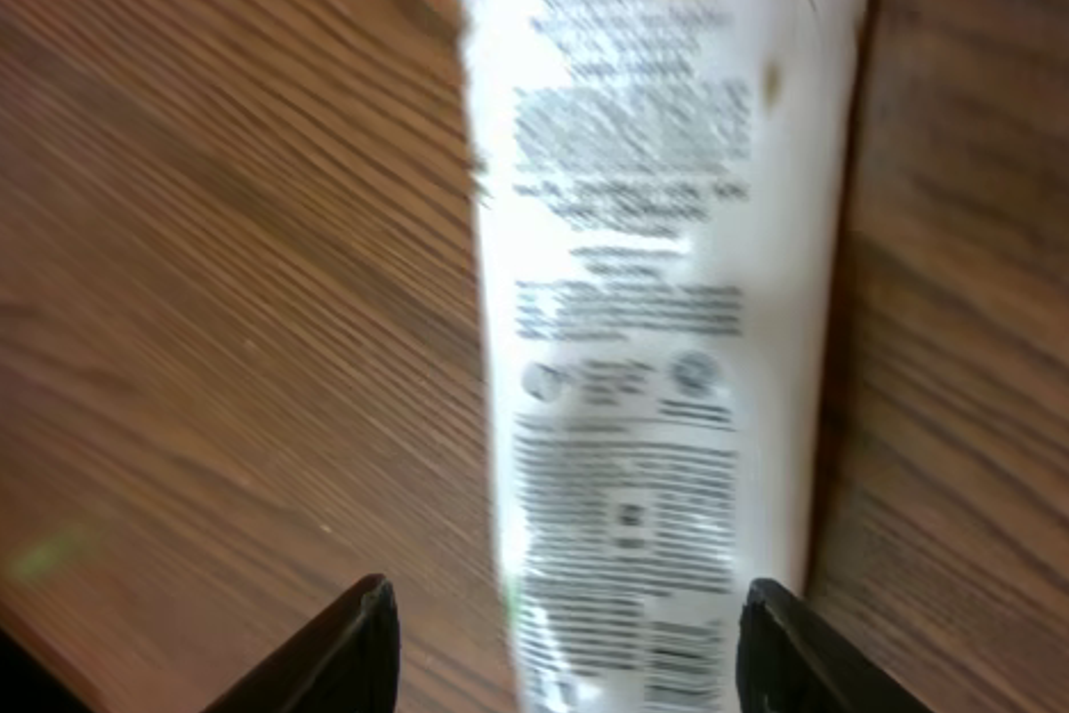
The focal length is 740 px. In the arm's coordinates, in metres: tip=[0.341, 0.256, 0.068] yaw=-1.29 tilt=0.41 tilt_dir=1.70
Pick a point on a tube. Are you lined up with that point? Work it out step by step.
Tube: pixel (658, 51)
Where the gripper would land: (658, 467)
Gap right in the image ≈ -0.005 m
Gap up in the image ≈ 0.068 m
Image right, in the arm's axes = (cos(yaw), sin(yaw)) = (cos(-1.29), sin(-1.29)) = (0.277, -0.961)
Image up, in the arm's axes = (-sin(yaw), cos(yaw)) = (0.961, 0.277)
Move = gap right × image right + gap up × image up = -0.005 × (0.277, -0.961) + 0.068 × (0.961, 0.277) = (0.064, 0.024) m
Goal = tip + move = (0.341, 0.256) + (0.064, 0.024) = (0.405, 0.280) m
Length of the move = √(0.064² + 0.024²) = 0.068 m
Lined up (within 0.02 m)? 0.068 ≥ 0.02, so no
